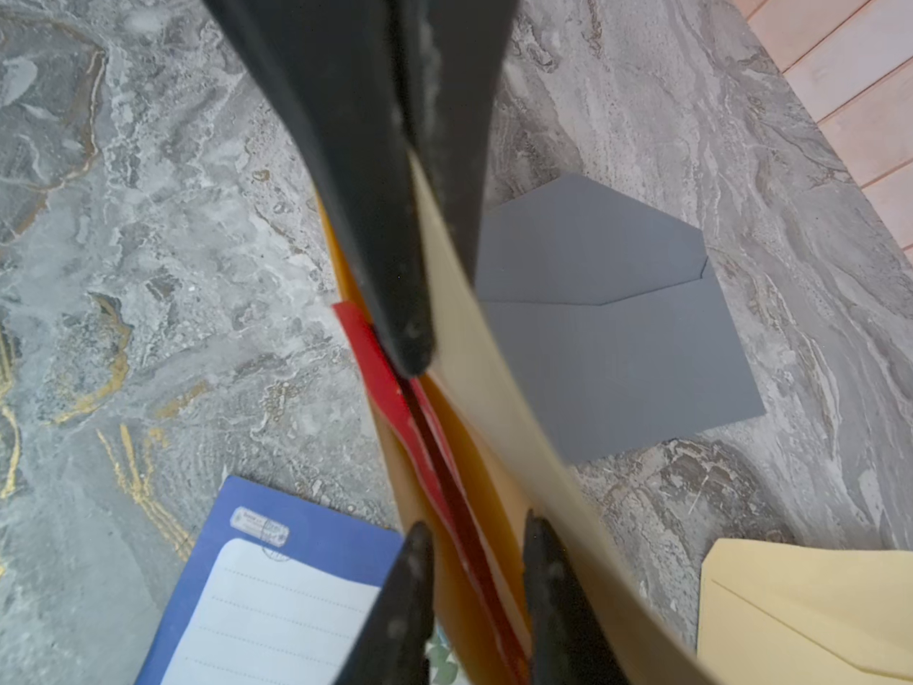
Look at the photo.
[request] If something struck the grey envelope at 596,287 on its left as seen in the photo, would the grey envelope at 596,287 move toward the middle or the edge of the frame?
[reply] the edge
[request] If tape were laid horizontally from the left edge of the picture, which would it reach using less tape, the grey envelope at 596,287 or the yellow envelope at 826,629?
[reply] the grey envelope
